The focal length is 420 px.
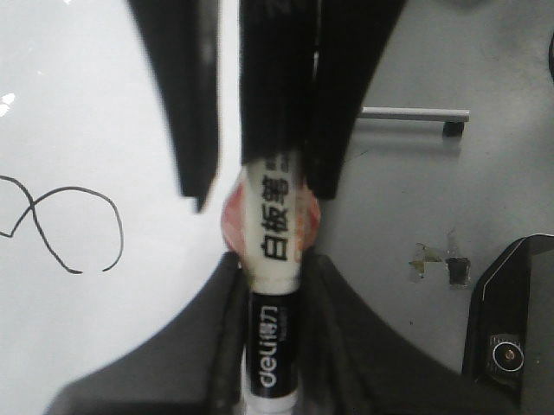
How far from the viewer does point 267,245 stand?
0.109m

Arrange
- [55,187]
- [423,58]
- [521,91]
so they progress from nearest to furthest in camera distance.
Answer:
[55,187]
[521,91]
[423,58]

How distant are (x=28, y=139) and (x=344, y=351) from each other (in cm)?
31.6

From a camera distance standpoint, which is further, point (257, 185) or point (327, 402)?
point (257, 185)

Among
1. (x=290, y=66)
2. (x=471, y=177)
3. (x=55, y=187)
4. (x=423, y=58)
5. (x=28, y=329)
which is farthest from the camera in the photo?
(x=423, y=58)

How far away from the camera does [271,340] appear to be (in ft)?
0.370

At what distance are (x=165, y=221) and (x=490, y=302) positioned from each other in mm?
767

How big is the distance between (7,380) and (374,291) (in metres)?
0.902

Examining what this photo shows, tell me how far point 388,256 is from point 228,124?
798 mm

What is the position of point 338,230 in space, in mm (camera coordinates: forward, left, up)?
(1193, -170, -119)

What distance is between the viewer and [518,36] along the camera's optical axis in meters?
1.299

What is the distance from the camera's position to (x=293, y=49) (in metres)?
0.094

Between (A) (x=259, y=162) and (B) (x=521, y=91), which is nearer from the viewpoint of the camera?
(A) (x=259, y=162)

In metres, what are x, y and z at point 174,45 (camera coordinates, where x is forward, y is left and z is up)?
(0.081, 0.020, 0.027)

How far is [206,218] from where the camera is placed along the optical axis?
39.3 centimetres

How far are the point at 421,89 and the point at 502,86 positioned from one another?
8.82 inches

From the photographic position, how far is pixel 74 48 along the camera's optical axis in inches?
13.43

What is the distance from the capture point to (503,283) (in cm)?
87.5

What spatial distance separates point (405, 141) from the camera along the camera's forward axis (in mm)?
1258

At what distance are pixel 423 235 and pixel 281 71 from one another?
1.083 metres

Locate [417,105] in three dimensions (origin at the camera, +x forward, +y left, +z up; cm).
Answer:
(131.6, -43.2, 25.7)

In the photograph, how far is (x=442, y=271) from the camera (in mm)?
1044

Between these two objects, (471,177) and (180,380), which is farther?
(471,177)
